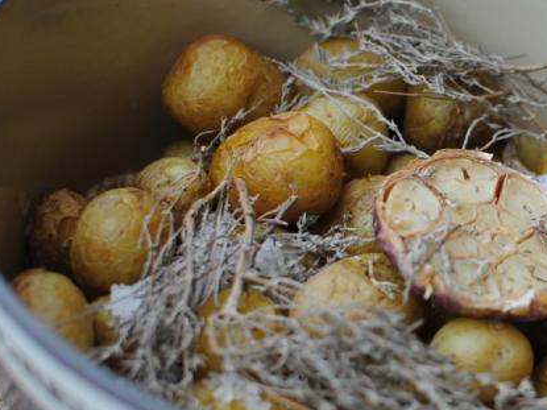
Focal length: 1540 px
Determine whether the baby new potato at column 284, row 164 is wider than 0.74 inches. Reply YES or NO. YES
